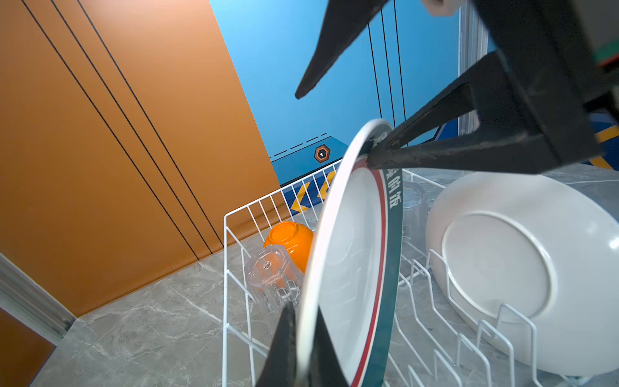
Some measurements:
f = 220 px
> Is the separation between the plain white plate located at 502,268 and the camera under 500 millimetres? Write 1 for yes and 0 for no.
1
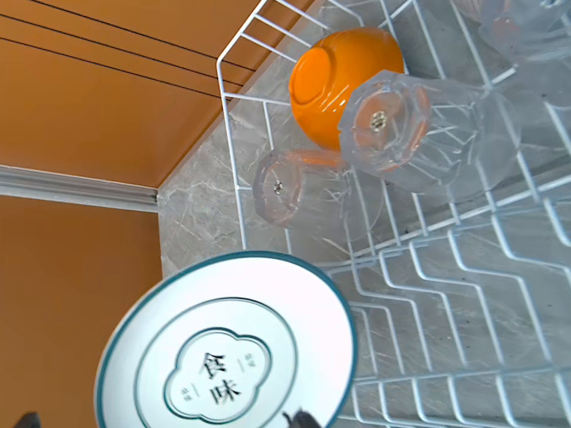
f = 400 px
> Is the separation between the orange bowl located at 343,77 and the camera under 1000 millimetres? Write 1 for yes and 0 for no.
1
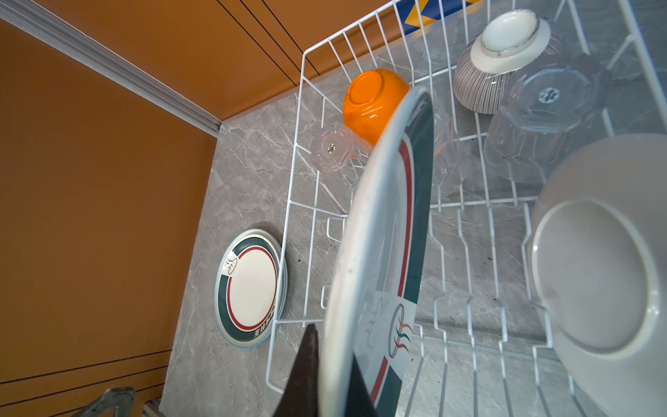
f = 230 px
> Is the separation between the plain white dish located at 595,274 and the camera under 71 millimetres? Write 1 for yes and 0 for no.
0
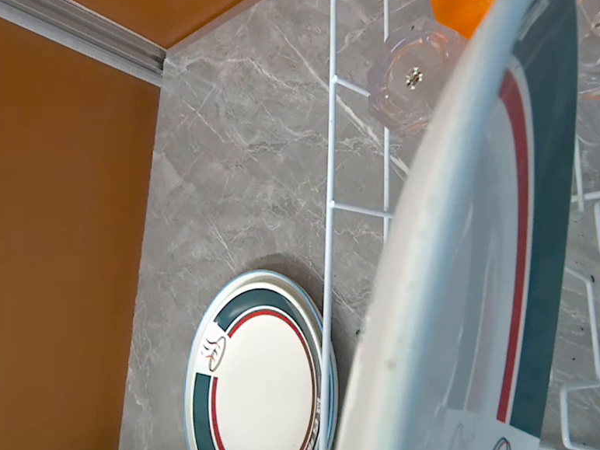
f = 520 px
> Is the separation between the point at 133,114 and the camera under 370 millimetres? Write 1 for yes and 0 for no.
0
